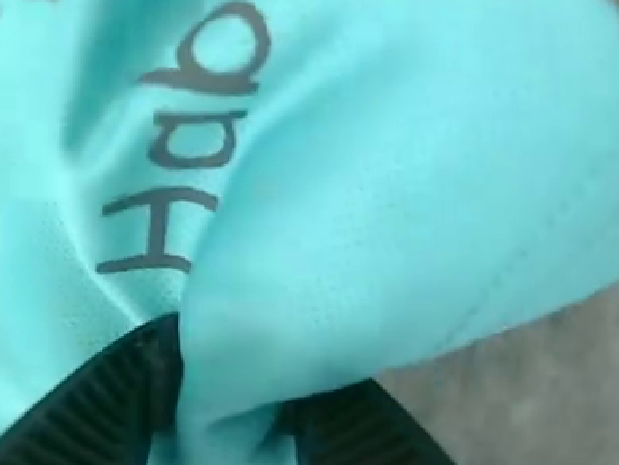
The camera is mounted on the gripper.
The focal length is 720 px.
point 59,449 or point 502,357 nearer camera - Point 59,449.
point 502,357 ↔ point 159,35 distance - 104 millimeters.
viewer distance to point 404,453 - 98 millimeters.
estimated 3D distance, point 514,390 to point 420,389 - 22 millimeters.
